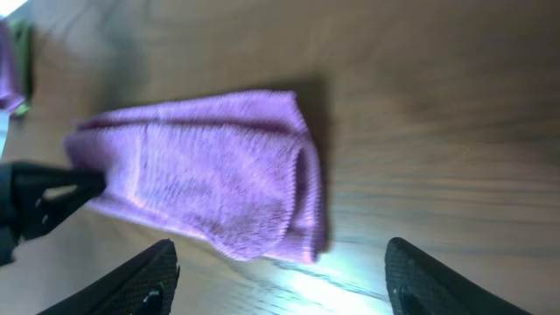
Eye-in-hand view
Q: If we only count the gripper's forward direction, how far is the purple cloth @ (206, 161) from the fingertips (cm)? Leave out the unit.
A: 13.9
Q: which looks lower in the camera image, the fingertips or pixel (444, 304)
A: pixel (444, 304)
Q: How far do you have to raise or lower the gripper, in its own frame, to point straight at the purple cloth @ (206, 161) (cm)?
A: down 3.0
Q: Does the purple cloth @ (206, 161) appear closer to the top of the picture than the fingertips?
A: yes
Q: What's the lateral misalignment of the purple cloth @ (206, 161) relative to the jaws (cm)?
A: left 5.9
